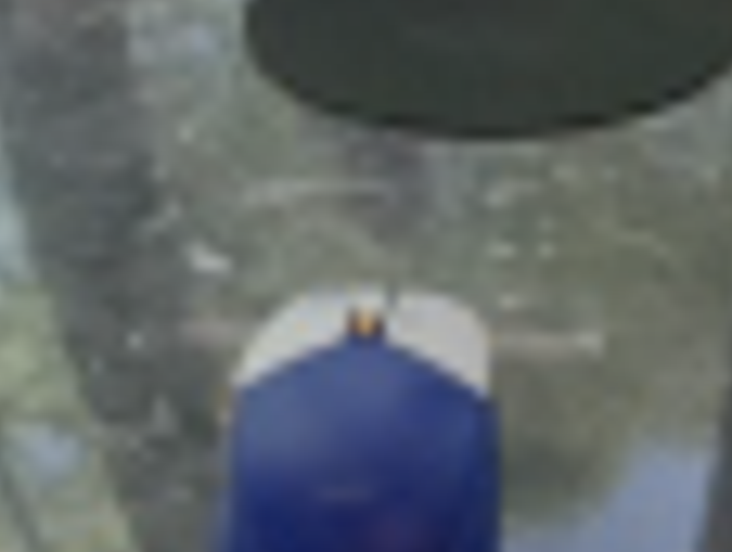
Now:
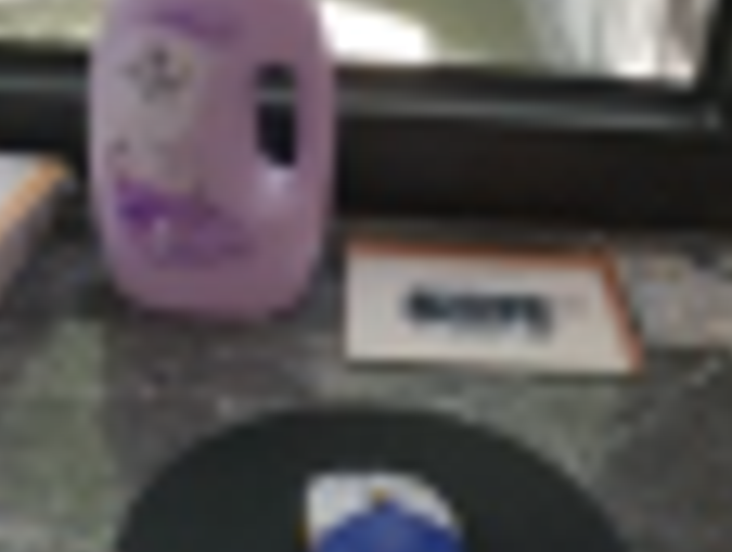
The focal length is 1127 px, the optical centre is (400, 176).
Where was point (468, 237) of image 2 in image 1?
out of view
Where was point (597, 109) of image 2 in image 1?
out of view
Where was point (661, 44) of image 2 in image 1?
out of view
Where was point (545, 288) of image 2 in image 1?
out of view
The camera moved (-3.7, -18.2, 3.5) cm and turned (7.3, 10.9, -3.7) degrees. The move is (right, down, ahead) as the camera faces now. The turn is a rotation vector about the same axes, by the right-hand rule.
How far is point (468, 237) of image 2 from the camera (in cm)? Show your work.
Same point in image 1: out of view, so can't triangulate
Depth by eye ≈ 70.0 cm
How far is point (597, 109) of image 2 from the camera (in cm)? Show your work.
Same point in image 1: out of view, so can't triangulate
Depth by eye ≈ 69.7 cm
